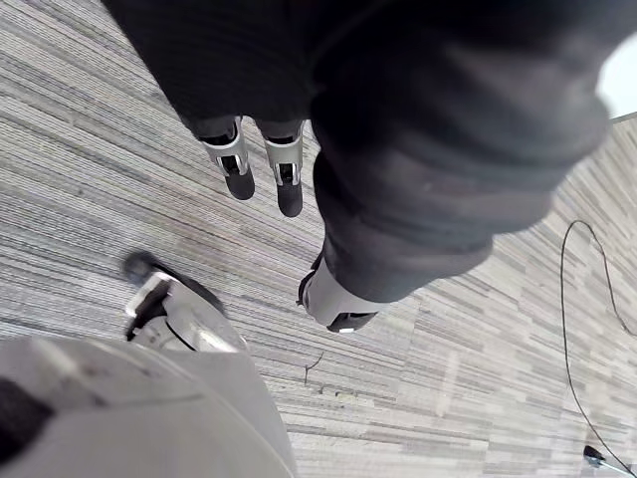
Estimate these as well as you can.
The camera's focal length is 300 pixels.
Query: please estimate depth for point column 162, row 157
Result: 47.9cm
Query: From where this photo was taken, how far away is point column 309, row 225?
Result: 60.7cm
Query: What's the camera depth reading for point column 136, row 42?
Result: 6.6cm
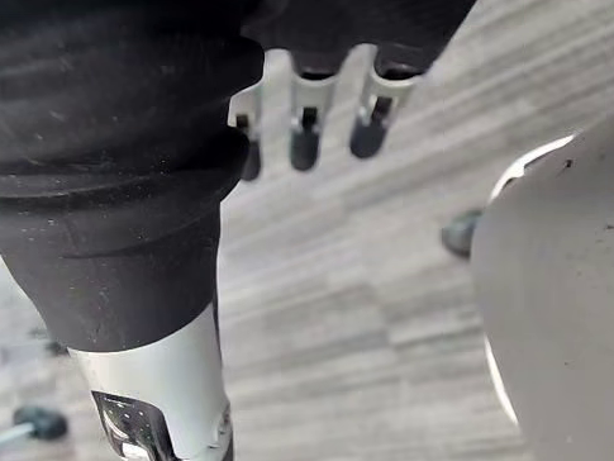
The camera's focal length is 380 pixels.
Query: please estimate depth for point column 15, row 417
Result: 75.7cm
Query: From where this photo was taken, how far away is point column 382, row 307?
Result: 56.9cm
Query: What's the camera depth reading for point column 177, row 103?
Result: 5.0cm
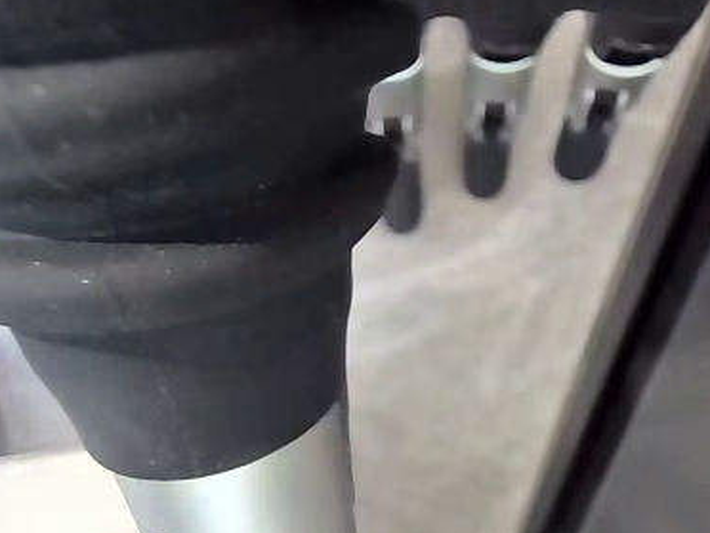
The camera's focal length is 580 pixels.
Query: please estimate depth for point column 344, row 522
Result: 10.2cm
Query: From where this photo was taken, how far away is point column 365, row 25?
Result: 5.8cm
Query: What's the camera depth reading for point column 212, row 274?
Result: 6.1cm
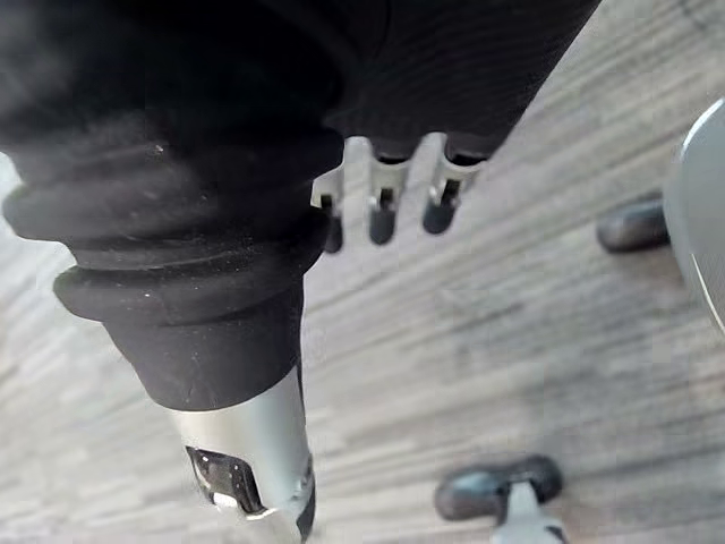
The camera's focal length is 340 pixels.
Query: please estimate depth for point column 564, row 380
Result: 46.6cm
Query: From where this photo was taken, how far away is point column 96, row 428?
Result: 88.8cm
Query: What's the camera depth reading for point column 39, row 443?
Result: 103.0cm
